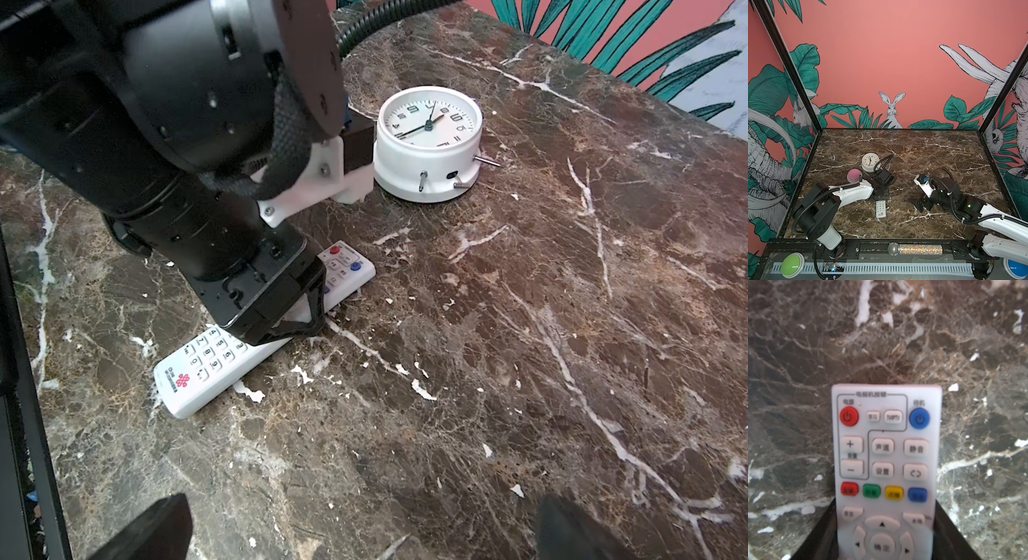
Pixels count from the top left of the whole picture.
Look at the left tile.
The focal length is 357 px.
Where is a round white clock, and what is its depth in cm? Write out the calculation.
Position in the image: (428, 144)
Endpoints: (422, 203), (432, 86)
Size in the image = sqrt((432 - 422)^2 + (203 - 86)^2) = 117 px
Physical size: about 12.3 cm
Depth = focal length * physical size / size in the image = 357 * 12.3 / 117 = 37.5 cm
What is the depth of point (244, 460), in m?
0.251
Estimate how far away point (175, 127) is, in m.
0.114
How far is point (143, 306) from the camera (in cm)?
31.9
